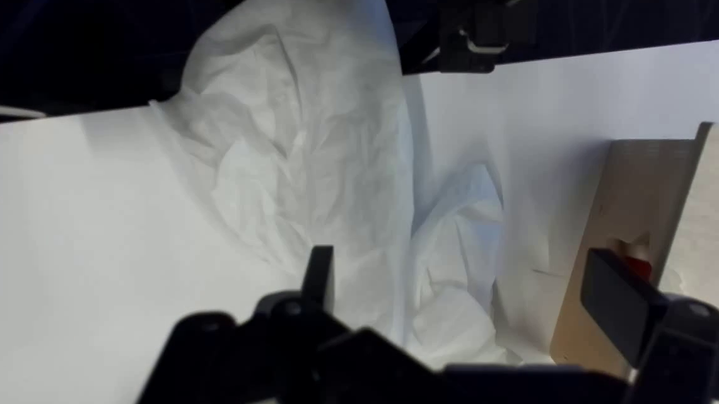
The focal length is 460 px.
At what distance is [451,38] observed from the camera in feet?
0.59

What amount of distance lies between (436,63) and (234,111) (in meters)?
0.11

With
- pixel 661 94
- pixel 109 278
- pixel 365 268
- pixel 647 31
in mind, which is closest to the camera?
pixel 365 268

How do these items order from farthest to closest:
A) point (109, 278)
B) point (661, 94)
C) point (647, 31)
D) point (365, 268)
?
point (647, 31), point (661, 94), point (109, 278), point (365, 268)

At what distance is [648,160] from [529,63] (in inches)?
3.20

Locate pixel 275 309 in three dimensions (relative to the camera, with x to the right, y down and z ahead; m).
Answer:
(-0.020, 0.026, 0.113)

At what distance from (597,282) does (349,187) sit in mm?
113

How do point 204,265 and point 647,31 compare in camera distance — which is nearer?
point 204,265

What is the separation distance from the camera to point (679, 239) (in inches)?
5.67

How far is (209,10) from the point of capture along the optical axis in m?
0.90

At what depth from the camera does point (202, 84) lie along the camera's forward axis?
22.7 centimetres

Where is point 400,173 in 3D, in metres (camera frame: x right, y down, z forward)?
(0.019, -0.013, 0.212)

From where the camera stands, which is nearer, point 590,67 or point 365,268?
point 365,268

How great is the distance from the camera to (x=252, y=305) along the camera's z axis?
10.10 inches

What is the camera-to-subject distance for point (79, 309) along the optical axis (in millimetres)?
246

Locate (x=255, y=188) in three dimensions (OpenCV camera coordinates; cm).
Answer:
(-5.3, -0.7, 23.7)

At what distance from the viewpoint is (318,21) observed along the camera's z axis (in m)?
0.22

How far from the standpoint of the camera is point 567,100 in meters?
0.26

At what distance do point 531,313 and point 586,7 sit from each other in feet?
2.75

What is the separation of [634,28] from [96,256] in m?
1.02

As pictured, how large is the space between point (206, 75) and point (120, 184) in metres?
0.07

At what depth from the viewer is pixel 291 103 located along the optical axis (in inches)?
9.14

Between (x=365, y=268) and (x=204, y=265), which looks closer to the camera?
(x=365, y=268)
